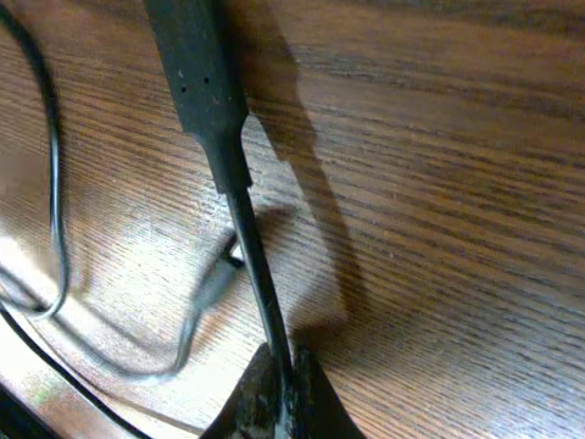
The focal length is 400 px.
distance from camera to the spot at <380, 298>?

7.6 cm.

Depth to the thick black plug at <196, 61>, please.

6.4 cm.

Quick one: how much further out is the spot at <123, 259> than the spot at <245, 177>?

5.1 cm.

Can you tell how far the spot at <32, 364> is from the camera?

25.5 cm.

Could you estimate how far the spot at <327, 56> is from the camera?

6.1 cm.

Say the depth of the spot at <326, 162>.

6.9 cm.

From where this photo was taken, how far away is the spot at <121, 138>?

9.7 cm.

